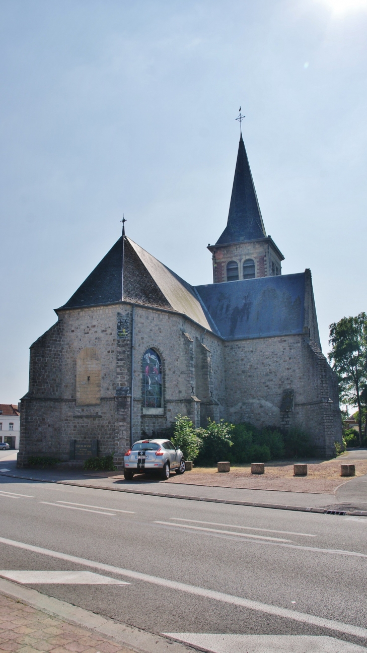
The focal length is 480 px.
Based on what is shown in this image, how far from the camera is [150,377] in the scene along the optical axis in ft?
68.0

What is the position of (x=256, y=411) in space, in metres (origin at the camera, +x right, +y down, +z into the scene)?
(4.15, 4.82, 27.07)

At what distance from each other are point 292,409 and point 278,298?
24.4ft

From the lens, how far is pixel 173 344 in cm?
2198

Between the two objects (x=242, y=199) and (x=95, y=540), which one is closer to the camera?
(x=95, y=540)

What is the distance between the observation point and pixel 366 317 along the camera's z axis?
45258 mm

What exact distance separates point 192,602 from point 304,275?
90.1ft

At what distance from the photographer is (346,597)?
13.5 ft

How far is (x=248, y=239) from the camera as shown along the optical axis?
35.7 meters

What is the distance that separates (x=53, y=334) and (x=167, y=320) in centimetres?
519

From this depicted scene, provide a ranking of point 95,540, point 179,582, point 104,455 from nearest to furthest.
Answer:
point 179,582 < point 95,540 < point 104,455

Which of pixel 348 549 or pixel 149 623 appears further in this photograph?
pixel 348 549

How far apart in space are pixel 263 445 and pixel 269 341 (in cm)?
695

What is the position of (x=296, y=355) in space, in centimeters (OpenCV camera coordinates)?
(629, 162, 2658)

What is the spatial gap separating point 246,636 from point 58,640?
4.37 feet

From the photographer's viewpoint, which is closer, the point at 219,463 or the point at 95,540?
the point at 95,540

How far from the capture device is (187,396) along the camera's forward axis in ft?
71.1

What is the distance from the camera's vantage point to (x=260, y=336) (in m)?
27.7

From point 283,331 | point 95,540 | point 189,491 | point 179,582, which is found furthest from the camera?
point 283,331

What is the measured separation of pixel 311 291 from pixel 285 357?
5.24 metres

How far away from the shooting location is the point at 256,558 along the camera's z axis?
544 centimetres

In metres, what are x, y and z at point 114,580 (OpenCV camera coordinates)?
(-0.67, 2.47, 4.64)

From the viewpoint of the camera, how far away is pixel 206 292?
32.3 m
